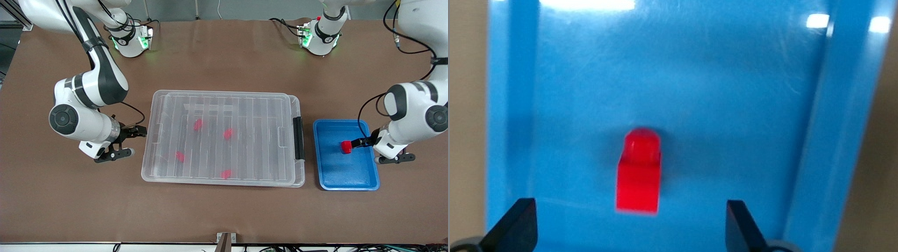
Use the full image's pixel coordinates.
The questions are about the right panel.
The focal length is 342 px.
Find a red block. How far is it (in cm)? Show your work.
Position in the image: (640, 171)
Endpoints: (636, 213), (642, 127)
Size in pixels = sqrt((642 - 636)^2 + (213 - 127)^2) = 86 px
Real size: about 6.3 cm
Distance from the camera = focal length * real size / size in pixels = 342 * 6.3 / 86 = 25.1 cm
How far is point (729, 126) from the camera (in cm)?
26.6
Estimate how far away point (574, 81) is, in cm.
26.1
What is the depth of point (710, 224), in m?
0.285
